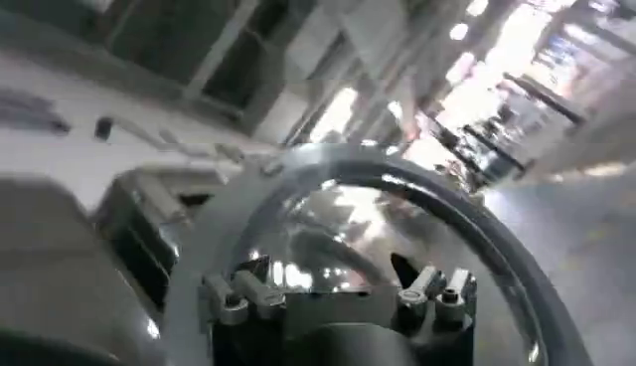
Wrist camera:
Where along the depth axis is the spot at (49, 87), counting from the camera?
91.1 inches
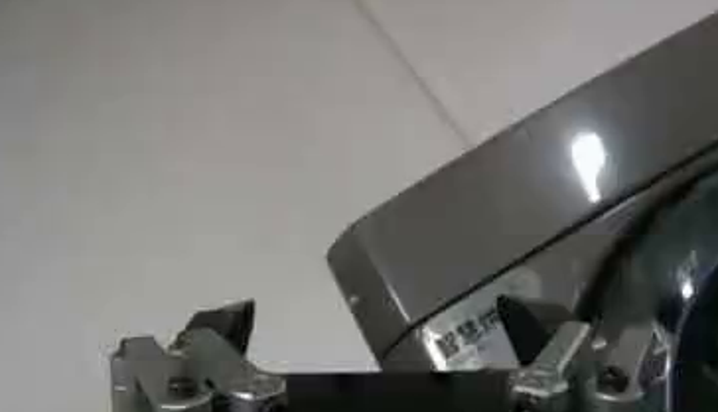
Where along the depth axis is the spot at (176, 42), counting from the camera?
86.8 inches
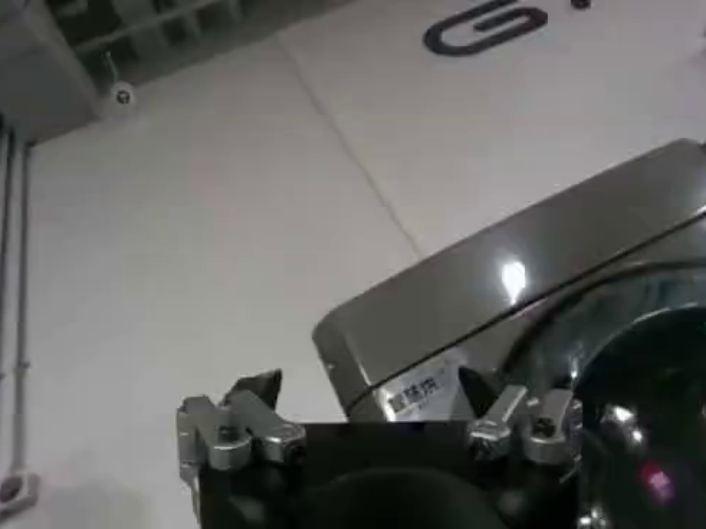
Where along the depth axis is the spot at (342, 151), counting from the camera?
84.4 inches
